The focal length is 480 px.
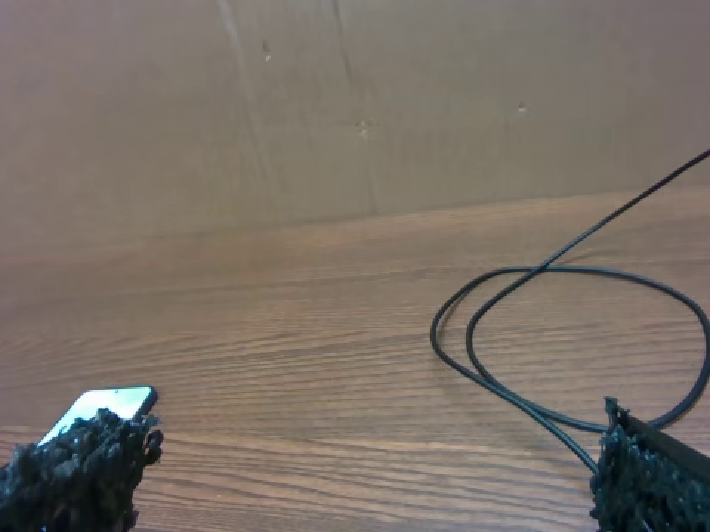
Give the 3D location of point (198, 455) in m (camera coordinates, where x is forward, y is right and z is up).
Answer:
(0.343, -0.110, -0.134)

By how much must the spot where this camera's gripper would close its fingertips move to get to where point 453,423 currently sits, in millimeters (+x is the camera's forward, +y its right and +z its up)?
(219, 61, -70)

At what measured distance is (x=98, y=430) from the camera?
82 millimetres

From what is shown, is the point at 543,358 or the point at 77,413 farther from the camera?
the point at 77,413

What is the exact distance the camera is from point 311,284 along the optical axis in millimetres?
520

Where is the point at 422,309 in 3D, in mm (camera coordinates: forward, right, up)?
(435, 62, -40)

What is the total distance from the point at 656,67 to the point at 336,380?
1.502ft

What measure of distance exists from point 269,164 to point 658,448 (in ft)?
2.038

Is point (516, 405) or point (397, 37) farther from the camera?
point (397, 37)

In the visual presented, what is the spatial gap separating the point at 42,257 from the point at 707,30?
3.146ft

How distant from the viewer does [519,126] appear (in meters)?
0.548

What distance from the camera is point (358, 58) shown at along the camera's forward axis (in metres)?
0.558

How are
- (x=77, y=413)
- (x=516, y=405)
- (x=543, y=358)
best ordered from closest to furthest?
(x=516, y=405), (x=543, y=358), (x=77, y=413)

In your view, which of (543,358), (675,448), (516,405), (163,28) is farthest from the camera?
(163,28)

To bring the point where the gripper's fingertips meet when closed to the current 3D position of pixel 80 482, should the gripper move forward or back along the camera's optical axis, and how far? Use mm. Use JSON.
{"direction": "back", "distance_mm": 17}

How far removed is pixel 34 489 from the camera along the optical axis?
0.068 metres

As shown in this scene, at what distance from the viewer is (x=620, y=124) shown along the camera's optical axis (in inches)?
20.45

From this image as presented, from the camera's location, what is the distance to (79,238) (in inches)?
31.64

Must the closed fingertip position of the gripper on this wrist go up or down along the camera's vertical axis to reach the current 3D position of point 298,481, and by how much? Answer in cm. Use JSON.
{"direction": "down", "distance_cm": 10.1}

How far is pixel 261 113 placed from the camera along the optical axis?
24.43 inches

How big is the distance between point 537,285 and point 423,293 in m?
0.104

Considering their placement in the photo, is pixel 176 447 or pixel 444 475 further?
pixel 176 447

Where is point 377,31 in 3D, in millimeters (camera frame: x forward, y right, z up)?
(539, 26, 265)

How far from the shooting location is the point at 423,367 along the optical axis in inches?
14.48

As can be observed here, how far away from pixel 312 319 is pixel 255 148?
29.3 centimetres

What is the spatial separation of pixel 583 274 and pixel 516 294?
65 millimetres

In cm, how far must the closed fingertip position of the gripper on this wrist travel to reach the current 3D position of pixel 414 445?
22.9
